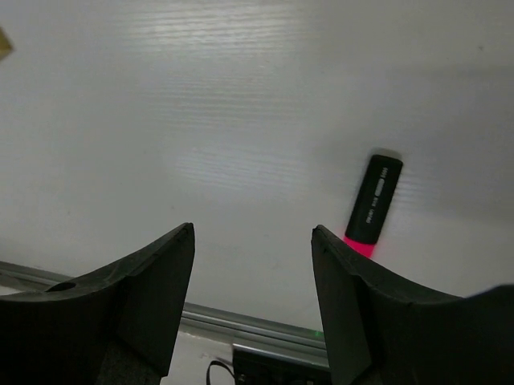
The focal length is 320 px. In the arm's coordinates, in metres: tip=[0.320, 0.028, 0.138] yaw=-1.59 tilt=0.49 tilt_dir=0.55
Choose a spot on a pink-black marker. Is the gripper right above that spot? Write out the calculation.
Pink-black marker: pixel (373, 200)
Where the gripper would land: (299, 149)
Offset right in the picture ~ 0.062 m
Offset up in the picture ~ -0.031 m
Picture right, in the arm's axes = (cos(yaw), sin(yaw)) = (cos(-1.59), sin(-1.59)) = (-0.019, -1.000)
Picture up, in the arm's axes = (-sin(yaw), cos(yaw)) = (1.000, -0.019)
Move = offset right * picture right + offset up * picture up = 0.062 * (-0.019, -1.000) + (-0.031) * (1.000, -0.019) = (-0.032, -0.061) m
Goal = tip + move = (0.320, 0.028) + (-0.032, -0.061) = (0.288, -0.033) m
Length of the move = sqrt((-0.032)**2 + (-0.061)**2) = 0.069 m
Lined up (within 0.02 m)? 0.069 >= 0.02, so no
